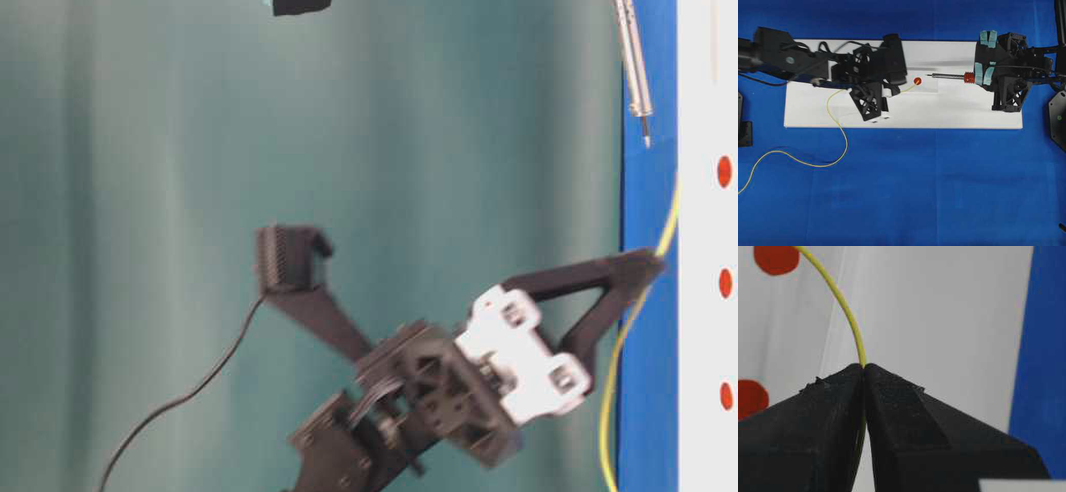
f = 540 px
[request] what depth is the spot at (916,299) at
(in cm)
[reply] 23.6 centimetres
[request] What is the distance between the camera and the spot at (1054,265) in cm?
[reply] 24.6 centimetres
[request] Could you estimate how far the spot at (941,273) is from the camera in cm?
[reply] 23.8 centimetres
[request] How far is the spot at (1029,353) located from the spot at (916,299) in cm?
[reply] 5.6 centimetres
[request] Which is closer to where the photo was taken from, the spot at (909,462) or the spot at (825,319)?
[reply] The spot at (909,462)
[request] Is it more than 10 centimetres from the camera to the spot at (1029,353)?
[reply] Yes
[request] Report the depth value at the spot at (884,276). (in cm)
[reply] 23.4 centimetres
